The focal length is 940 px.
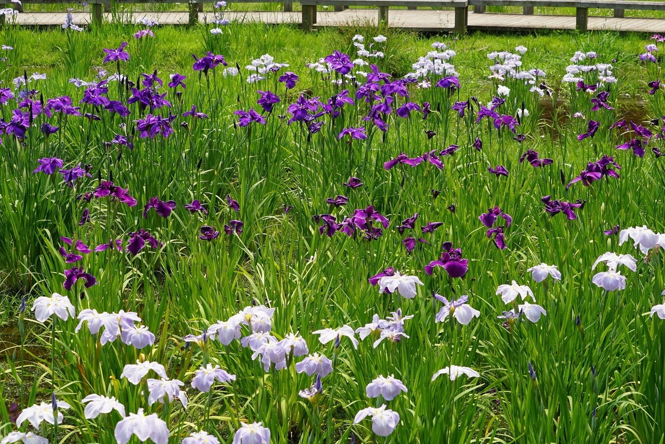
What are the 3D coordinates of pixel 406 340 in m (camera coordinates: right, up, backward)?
(0.24, -0.38, -3.01)

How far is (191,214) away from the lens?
4584mm

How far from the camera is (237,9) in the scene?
14068 millimetres

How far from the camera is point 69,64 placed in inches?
324

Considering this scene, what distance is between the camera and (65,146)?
5173 millimetres

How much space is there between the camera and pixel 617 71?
8.87 metres

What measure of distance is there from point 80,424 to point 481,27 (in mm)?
9921

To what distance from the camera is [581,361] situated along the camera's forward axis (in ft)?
10.1

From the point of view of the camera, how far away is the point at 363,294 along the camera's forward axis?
3.55 m

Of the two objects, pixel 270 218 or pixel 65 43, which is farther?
pixel 65 43

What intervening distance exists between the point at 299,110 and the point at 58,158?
125 centimetres

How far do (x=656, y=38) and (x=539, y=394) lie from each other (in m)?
6.55

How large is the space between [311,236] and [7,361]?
1590mm

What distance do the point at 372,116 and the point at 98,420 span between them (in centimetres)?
268

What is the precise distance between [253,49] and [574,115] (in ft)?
13.7

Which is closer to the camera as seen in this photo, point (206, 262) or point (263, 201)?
point (206, 262)

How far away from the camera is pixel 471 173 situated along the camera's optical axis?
16.9 ft

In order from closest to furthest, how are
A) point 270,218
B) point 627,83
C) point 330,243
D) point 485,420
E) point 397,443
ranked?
point 397,443 → point 485,420 → point 330,243 → point 270,218 → point 627,83

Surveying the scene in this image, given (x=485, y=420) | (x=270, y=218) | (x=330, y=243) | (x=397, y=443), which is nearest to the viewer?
(x=397, y=443)

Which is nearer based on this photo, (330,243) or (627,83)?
(330,243)

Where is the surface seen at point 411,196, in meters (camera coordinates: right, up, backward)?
(0.39, 0.13, -4.67)

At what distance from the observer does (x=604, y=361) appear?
317 centimetres

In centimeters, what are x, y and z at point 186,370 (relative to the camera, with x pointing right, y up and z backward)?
(-52, -53, -332)
